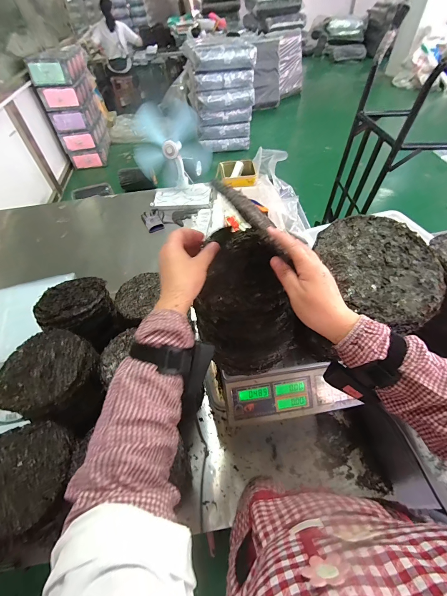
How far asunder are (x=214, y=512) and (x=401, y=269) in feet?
2.167

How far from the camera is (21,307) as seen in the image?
42.48 inches

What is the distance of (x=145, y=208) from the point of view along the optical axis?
1.415 m

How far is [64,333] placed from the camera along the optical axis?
691 millimetres

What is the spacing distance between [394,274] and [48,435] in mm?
732

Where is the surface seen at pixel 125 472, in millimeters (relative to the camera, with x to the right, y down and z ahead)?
(-98, 174, 270)

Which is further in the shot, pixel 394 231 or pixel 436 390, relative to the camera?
pixel 394 231

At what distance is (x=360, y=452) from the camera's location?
0.706 m

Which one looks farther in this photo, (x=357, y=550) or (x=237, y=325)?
(x=237, y=325)

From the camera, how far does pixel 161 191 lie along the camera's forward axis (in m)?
1.453

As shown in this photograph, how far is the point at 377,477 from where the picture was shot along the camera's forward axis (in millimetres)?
674

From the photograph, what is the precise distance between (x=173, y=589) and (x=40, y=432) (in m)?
0.512

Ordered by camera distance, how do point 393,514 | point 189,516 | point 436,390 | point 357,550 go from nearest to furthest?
point 357,550, point 436,390, point 393,514, point 189,516

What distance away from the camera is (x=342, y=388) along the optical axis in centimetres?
36.5

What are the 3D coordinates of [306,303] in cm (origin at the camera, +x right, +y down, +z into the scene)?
(10.4, 0.7, 33.6)

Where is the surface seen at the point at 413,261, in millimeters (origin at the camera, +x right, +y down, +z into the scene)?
(305, -59, 434)

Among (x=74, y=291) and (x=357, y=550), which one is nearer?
(x=357, y=550)

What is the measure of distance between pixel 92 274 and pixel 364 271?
1646 millimetres

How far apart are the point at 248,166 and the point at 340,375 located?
139.1 cm

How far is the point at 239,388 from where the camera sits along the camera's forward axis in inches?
23.41

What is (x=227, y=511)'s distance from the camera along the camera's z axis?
635 millimetres

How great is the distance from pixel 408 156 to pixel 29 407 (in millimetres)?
1625

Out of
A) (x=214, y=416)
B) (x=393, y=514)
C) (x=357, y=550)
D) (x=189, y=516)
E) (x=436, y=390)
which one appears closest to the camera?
(x=357, y=550)
